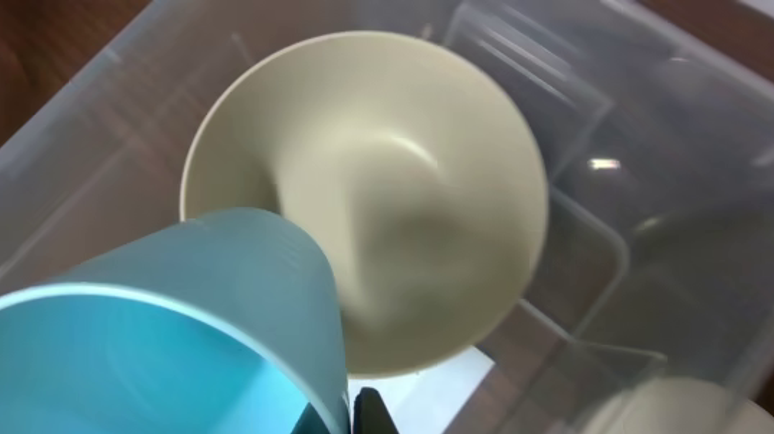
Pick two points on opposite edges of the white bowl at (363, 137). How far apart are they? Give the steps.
True size ≈ 16.9 cm
Opposite edges: (250, 69), (509, 310)
Size in pixels = √((509 − 250)² + (310 − 69)²) = 354 px
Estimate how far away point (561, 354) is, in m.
0.289
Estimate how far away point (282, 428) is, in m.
0.144
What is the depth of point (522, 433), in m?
0.280
